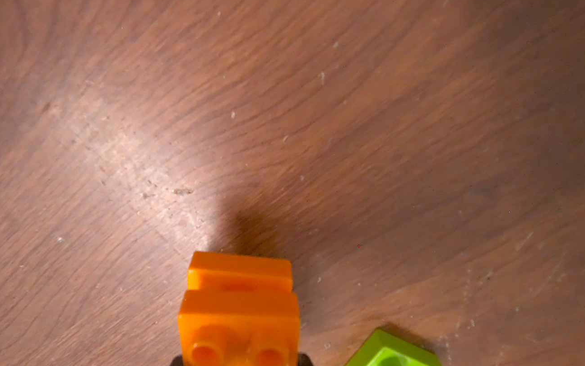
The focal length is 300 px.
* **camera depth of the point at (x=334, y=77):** 10 cm
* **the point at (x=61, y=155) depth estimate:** 10 cm
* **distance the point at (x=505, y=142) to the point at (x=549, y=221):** 4 cm
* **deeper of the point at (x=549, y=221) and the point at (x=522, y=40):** The point at (x=549, y=221)
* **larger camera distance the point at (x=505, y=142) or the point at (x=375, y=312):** The point at (x=375, y=312)
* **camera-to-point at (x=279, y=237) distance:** 12 cm
